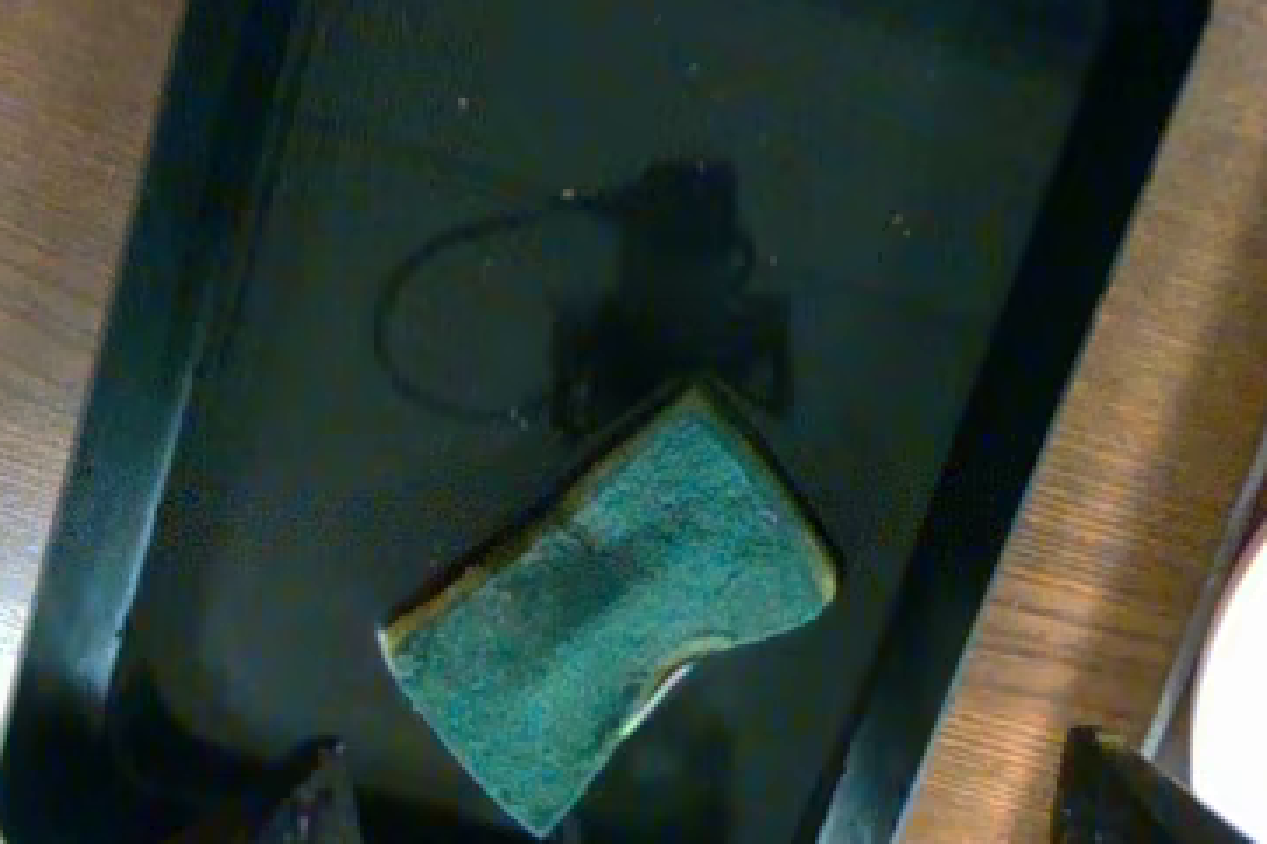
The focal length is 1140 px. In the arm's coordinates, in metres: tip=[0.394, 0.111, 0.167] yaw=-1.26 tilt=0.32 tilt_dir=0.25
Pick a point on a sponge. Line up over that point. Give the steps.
Sponge: at (666, 565)
Where the gripper would land: (696, 459)
Gap right in the image ≈ -0.006 m
Gap up in the image ≈ -0.023 m
Image right, in the arm's axes = (cos(yaw), sin(yaw)) = (cos(-1.26), sin(-1.26)) = (0.306, -0.952)
Image up, in the arm's axes = (-sin(yaw), cos(yaw)) = (0.952, 0.306)
Move = gap right × image right + gap up × image up = -0.006 × (0.306, -0.952) + (-0.023) × (0.952, 0.306) = (-0.024, -0.001) m
Goal = tip + move = (0.394, 0.111) + (-0.024, -0.001) = (0.370, 0.110) m
Distance to move = √((-0.024)² + (-0.001)²) = 0.024 m
Lined up already (within 0.02 m)? 0.024 ≥ 0.02, so no
